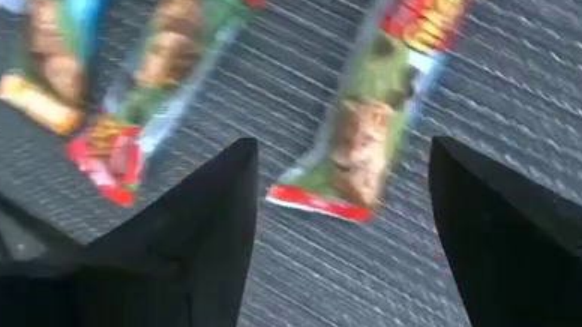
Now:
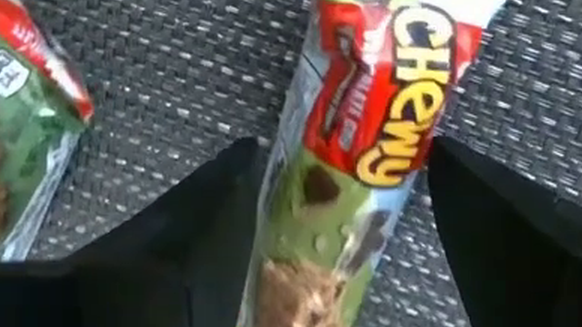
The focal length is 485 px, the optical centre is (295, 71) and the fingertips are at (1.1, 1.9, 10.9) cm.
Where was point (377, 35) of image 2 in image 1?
out of view
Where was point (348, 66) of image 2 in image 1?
out of view
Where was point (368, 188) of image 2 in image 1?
[410, 49]
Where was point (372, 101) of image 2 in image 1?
out of view
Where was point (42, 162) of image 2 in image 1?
[220, 36]
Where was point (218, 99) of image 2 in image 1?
[323, 13]
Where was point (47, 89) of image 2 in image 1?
out of view
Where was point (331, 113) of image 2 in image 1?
[394, 5]
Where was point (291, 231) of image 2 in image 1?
[360, 78]
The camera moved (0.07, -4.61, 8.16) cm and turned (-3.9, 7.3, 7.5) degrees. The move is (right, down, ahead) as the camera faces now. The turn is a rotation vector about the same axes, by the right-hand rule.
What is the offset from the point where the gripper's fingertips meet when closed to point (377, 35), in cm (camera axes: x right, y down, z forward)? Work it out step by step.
Match in image 1: out of view, so can't triangulate
Depth by eye ~ 9.0 cm
Right of the camera = (x - centre x) * depth / focal length = (377 - 295) * 9.0 / 485 = 1.5 cm
Down from the camera = (y - centre y) * depth / focal length = (35 - 71) * 9.0 / 485 = -0.7 cm
From the fingertips = (right, down, depth) - fingertips = (1.5, -0.7, 9.0) - (1.1, 1.9, 10.9) = (0.4, -2.6, -1.9) cm
Between the fingers? no
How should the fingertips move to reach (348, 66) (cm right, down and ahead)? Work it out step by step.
Match in image 1: out of view, so can't triangulate
Depth by eye ~ 9.3 cm
Right of the camera = (x - centre x) * depth / focal length = (348 - 295) * 9.3 / 485 = 1.0 cm
Down from the camera = (y - centre y) * depth / focal length = (66 - 71) * 9.3 / 485 = -0.1 cm
From the fingertips = (right, down, depth) - fingertips = (1.0, -0.1, 9.3) - (1.1, 1.9, 10.9) = (-0.1, -2.0, -1.6) cm
Between the fingers? no
